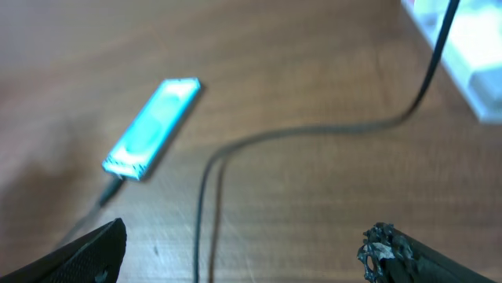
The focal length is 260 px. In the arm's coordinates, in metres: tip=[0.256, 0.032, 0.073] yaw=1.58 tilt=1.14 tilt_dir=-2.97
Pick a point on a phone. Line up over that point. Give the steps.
Phone: at (149, 134)
Spot straight below the gripper: (293, 280)
Gap right in the picture ≈ -0.151 m
Gap up in the picture ≈ 0.155 m
Picture right, in the arm's axes = (cos(yaw), sin(yaw)) = (cos(1.58), sin(1.58)) = (-0.009, 1.000)
Picture up, in the arm's axes = (-sin(yaw), cos(yaw)) = (-1.000, -0.009)
Move = gap right × picture right + gap up × picture up = -0.151 × (-0.009, 1.000) + 0.155 × (-1.000, -0.009) = (-0.154, -0.152) m
Target = tip + move = (0.256, 0.032) + (-0.154, -0.152) = (0.102, -0.120) m
Length of the move = √((-0.154)² + (-0.152)²) = 0.216 m
Lined up before the move (within 0.02 m)? 0.216 ≥ 0.02, so no
